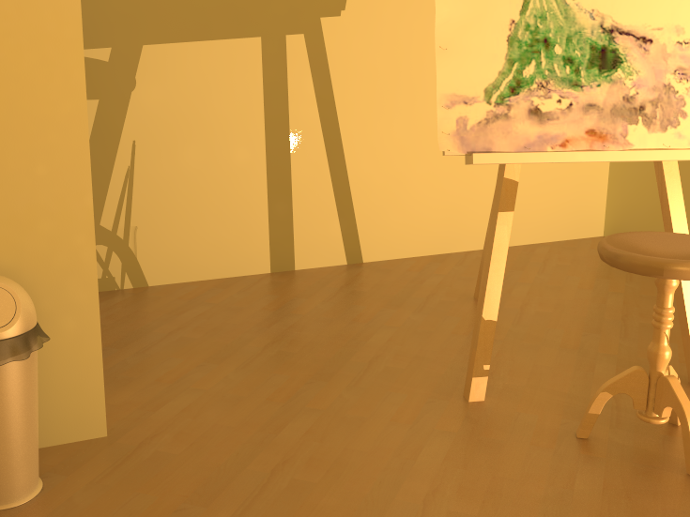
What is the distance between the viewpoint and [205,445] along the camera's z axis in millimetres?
2221

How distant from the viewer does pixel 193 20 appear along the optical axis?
3.48 meters

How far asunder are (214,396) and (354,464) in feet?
1.92

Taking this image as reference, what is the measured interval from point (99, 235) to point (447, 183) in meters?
1.74

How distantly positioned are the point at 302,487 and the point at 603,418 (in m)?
0.95

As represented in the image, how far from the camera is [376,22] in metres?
3.84

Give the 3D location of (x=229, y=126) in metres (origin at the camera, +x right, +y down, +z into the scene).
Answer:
(-0.51, -0.58, 3.65)

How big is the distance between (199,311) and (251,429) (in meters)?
1.10

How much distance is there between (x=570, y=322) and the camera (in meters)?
3.27

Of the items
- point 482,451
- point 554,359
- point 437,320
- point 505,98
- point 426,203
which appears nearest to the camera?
point 482,451

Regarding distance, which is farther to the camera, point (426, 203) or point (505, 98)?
point (426, 203)

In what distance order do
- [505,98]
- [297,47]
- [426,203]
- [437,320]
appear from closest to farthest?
[505,98]
[437,320]
[297,47]
[426,203]

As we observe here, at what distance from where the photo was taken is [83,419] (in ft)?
7.28

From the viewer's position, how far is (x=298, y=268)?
3.96 metres

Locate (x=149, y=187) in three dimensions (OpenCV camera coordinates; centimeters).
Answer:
(-84, -31, 356)

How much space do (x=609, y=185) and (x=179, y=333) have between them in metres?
2.70

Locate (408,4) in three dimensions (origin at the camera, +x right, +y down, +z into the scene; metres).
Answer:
(0.30, -1.19, 3.89)

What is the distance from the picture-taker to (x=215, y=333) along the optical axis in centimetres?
308

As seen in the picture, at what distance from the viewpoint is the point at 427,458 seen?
2179 millimetres

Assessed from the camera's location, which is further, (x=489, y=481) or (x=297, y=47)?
(x=297, y=47)

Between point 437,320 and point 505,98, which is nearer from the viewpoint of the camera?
point 505,98

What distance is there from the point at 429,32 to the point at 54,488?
280 cm

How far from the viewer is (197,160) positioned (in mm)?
3625
